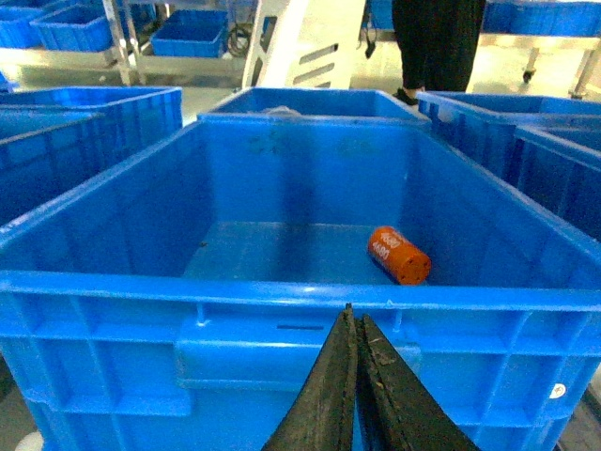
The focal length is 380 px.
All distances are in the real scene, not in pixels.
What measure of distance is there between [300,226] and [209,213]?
0.137 m

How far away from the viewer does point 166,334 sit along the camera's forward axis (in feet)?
0.547

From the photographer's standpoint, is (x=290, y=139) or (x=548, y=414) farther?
(x=290, y=139)

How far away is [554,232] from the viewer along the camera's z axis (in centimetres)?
22.2

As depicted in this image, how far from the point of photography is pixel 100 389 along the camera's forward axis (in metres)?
0.187

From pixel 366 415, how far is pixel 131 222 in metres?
0.296

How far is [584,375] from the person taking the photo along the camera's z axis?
18.6 cm

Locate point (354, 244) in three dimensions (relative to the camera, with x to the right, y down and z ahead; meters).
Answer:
(0.068, 0.015, 0.542)

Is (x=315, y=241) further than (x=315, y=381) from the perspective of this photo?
Yes

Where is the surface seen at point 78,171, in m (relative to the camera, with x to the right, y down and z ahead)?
(-0.312, -0.086, 0.513)

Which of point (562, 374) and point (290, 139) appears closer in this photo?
point (562, 374)

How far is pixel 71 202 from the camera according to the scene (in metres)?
0.241

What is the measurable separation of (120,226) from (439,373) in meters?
0.256

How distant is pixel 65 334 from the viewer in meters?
0.168

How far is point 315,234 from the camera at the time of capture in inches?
22.26

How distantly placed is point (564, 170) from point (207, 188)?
46.3 cm

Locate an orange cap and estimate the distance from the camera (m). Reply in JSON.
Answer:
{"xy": [398, 256], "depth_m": 0.439}

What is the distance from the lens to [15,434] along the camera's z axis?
0.284 m
